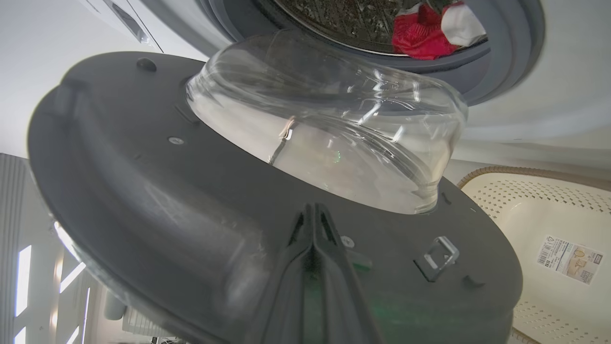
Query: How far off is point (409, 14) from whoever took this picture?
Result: Maybe 337 mm.
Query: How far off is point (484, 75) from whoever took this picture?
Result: Maybe 236 mm.
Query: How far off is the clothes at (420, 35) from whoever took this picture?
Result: Maybe 330 mm.
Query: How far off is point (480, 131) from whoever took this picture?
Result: Maybe 351 mm.
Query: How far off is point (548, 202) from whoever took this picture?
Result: Maybe 422 mm.
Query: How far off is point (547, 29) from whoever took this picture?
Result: Maybe 143 mm.
